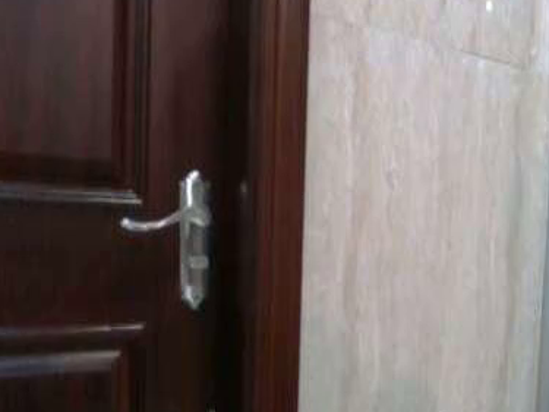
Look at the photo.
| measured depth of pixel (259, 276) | 64 cm |
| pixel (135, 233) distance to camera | 69 cm |
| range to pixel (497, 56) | 81 cm |
